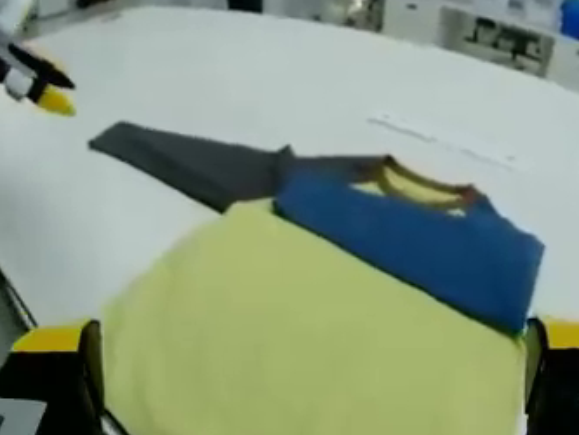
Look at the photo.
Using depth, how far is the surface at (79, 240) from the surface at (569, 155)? 78.3 cm
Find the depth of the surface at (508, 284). 32.5 cm
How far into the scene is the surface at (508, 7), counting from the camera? 176.2 cm
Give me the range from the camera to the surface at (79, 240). 38.1 cm
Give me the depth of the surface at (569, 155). 52.9 cm
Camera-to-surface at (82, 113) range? 63.4 cm
